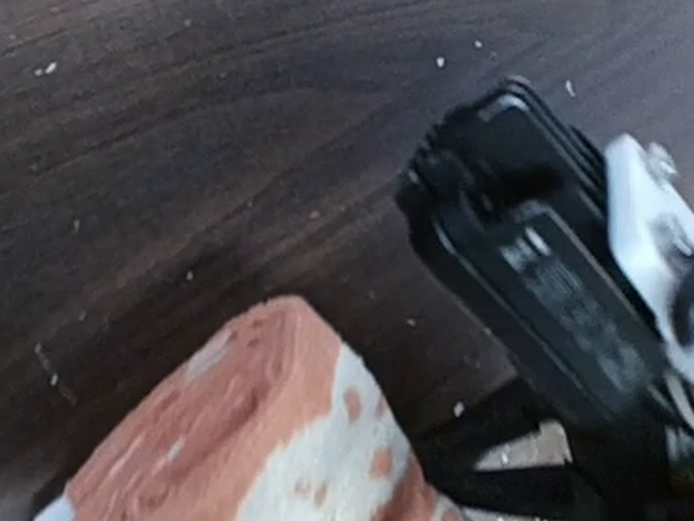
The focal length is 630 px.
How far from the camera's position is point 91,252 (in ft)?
0.519

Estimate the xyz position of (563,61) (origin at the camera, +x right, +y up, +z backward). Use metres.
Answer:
(0.090, 0.086, -0.250)

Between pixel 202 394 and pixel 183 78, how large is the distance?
0.090 m

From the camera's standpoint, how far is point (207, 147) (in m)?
0.176

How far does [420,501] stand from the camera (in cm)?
15.9

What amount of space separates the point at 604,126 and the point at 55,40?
0.216 m

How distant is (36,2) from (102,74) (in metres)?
0.030

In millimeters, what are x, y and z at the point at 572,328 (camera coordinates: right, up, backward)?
(33, -9, -87)

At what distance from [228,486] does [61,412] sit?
5.7cm

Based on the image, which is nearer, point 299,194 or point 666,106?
point 299,194

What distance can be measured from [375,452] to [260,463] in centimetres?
3.5

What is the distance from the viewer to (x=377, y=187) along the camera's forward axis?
0.201m

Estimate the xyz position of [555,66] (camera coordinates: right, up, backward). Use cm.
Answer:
(8.6, 8.2, -24.8)

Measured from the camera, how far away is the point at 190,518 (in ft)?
0.395

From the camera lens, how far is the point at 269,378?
0.138 m

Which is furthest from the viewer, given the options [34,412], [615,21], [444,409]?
[615,21]

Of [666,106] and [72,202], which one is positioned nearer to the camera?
[72,202]

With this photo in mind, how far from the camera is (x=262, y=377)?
0.140 meters

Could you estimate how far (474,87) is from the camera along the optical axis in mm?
224

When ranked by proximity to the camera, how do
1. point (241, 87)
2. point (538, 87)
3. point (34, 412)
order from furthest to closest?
point (538, 87)
point (241, 87)
point (34, 412)

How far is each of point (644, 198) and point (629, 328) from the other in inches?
0.76

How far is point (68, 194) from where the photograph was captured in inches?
6.18
